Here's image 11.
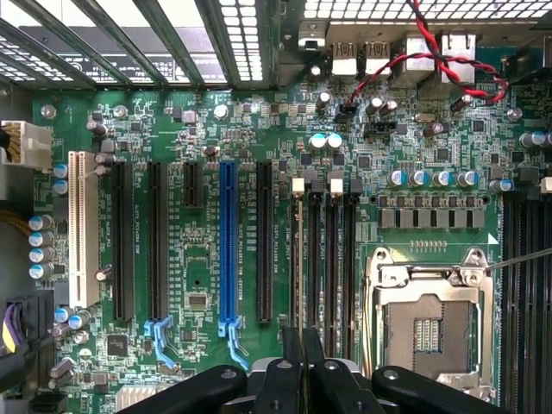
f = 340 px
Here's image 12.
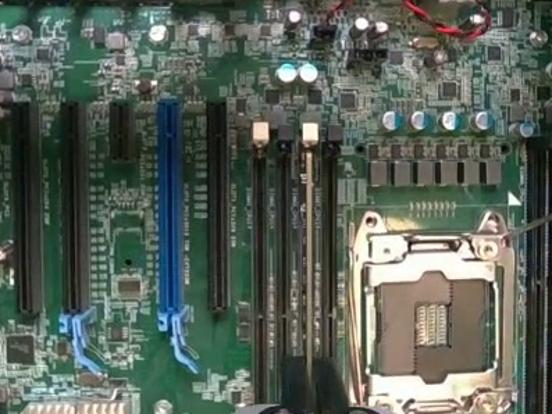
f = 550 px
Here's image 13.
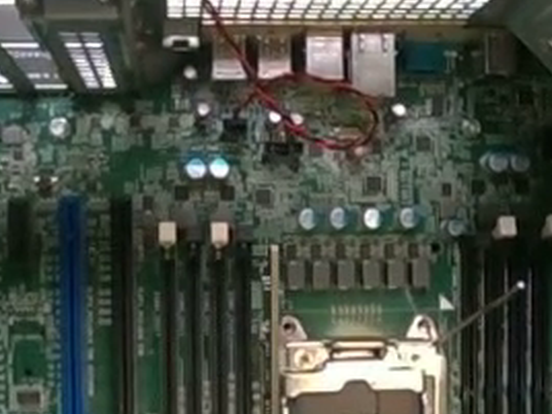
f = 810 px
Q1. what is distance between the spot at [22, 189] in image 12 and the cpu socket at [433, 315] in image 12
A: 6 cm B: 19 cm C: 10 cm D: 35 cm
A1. B

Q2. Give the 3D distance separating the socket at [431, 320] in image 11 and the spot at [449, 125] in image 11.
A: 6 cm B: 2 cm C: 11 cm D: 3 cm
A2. C

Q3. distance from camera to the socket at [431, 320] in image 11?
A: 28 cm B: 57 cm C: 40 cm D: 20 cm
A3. D

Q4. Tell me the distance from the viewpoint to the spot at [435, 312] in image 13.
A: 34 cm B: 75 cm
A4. A

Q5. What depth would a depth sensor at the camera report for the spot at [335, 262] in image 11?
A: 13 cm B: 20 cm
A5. B

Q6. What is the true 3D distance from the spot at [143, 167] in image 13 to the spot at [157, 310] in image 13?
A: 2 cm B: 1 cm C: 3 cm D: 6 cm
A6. D

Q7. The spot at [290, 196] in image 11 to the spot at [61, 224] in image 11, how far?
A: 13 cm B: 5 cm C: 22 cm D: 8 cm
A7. A

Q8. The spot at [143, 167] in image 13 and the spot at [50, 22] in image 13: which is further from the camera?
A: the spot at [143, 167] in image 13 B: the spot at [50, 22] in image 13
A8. A

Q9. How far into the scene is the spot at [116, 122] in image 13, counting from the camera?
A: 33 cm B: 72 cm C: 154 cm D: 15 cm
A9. A

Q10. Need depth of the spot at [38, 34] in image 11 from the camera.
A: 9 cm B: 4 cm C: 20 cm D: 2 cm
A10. C

